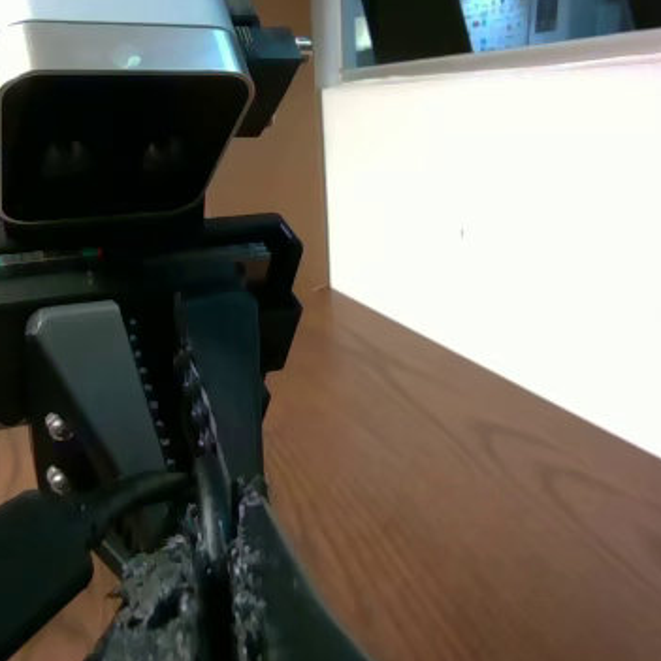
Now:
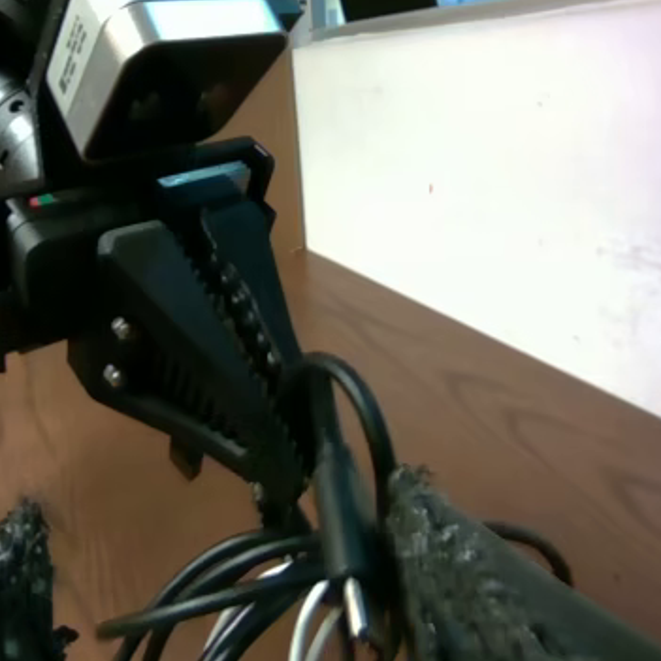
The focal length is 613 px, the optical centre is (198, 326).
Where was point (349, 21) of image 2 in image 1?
[380, 63]
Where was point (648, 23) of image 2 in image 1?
out of view
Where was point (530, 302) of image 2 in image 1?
[565, 354]
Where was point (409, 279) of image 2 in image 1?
[437, 324]
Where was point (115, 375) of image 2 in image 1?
moved
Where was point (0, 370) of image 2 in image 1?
moved
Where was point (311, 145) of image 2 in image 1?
[339, 185]
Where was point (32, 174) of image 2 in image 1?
moved
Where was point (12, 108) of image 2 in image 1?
hidden
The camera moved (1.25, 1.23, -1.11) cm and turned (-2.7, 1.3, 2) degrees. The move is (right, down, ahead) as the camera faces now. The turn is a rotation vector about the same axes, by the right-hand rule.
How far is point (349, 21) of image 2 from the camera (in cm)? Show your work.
Match in image 1: (380, 63)
Lens distortion: small
Corrected for the turn = (380, 63) rotated by (2.7, -1.3, -2) degrees = (359, 24)
Shift in x = 359 − 349 = 10 px
Pixels from centre = 359 − 198 = 161 px
Depth = (focal length × move right − pixels from centre × move ahead) ÷ shift = (613 × 1.25 − 161 × (-1.11)) ÷ 10 = (766.25 − (-178.71)) ÷ 10 = 944.96 ÷ 10 = 94.5 cm
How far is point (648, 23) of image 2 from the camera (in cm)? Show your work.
Match in image 1: out of view, so can't triangulate
Depth by eye ≈ 49.0 cm
